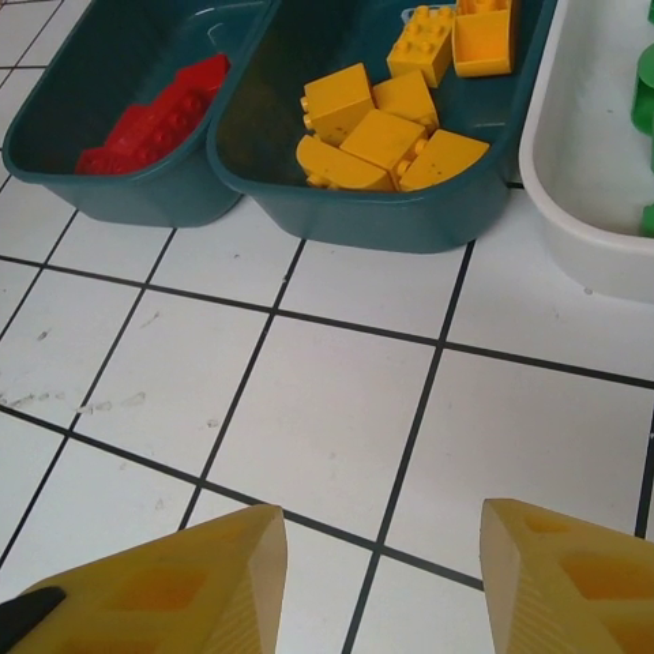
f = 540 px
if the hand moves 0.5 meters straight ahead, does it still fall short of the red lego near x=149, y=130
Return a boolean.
false
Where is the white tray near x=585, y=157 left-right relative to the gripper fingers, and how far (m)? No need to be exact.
right: 0.11 meters
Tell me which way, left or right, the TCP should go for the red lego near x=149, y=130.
left
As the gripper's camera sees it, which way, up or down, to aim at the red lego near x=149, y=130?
up
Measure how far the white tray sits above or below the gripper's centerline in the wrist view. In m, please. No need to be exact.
up: 0.03 meters
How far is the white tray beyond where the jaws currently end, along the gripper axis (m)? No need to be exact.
0.23 meters
